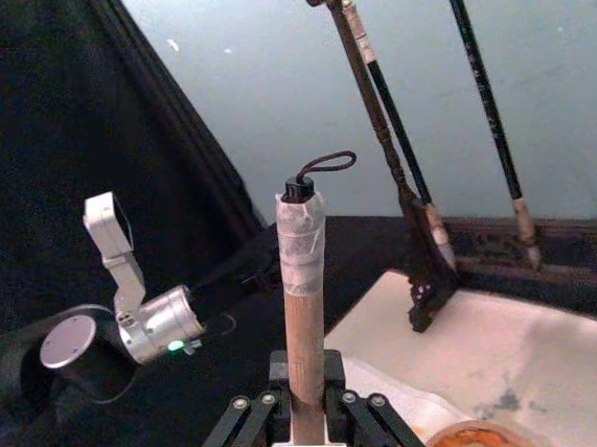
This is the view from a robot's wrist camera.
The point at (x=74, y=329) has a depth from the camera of 39.7 centimetres.
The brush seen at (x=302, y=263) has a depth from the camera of 11.5 centimetres.
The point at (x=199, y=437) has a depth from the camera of 45.9 centimetres.
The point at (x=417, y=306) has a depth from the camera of 43.4 centimetres.
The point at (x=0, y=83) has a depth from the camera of 81.0 centimetres.
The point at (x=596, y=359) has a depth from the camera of 32.0 centimetres.
